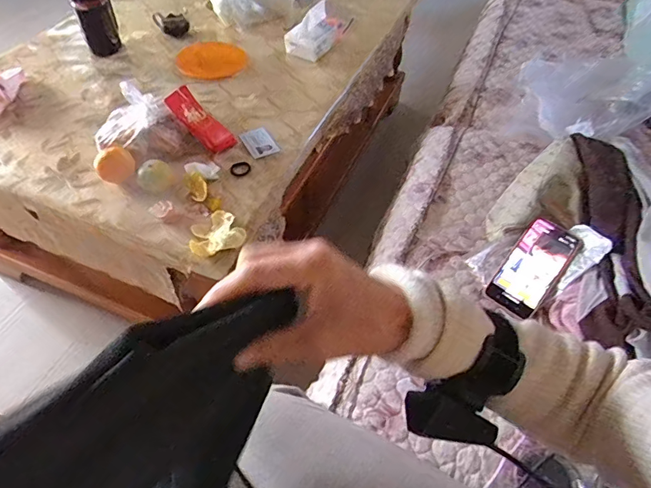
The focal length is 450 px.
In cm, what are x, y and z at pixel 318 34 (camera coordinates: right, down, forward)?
(-1.7, -50.4, 108.4)

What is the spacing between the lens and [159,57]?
1.143 meters

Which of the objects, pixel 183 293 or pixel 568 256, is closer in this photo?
pixel 568 256

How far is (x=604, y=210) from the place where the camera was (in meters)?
0.719

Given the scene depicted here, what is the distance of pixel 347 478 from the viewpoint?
0.495m

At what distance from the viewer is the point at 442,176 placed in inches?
35.22

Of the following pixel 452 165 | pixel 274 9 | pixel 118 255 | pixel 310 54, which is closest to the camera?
pixel 118 255

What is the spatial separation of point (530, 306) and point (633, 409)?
0.418m

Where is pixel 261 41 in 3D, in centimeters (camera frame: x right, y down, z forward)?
(-16.4, -52.4, 116.6)

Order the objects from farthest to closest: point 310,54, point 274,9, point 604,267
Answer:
point 274,9 → point 310,54 → point 604,267

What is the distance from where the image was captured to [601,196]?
743mm

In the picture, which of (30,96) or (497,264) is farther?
(30,96)

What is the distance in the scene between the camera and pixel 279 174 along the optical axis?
829mm

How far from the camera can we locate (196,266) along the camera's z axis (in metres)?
0.707

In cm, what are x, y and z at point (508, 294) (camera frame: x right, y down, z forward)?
(28.4, 7.9, 70.0)

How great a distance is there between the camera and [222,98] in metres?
0.996

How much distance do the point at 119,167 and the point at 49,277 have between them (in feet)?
1.651

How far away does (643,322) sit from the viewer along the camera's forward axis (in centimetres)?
58.6

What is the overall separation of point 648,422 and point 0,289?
1388 millimetres

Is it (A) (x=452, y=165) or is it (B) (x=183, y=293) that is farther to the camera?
(A) (x=452, y=165)

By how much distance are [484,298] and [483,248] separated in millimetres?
93

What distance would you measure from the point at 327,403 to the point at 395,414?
9.5 centimetres

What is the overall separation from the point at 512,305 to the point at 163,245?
21.65 inches
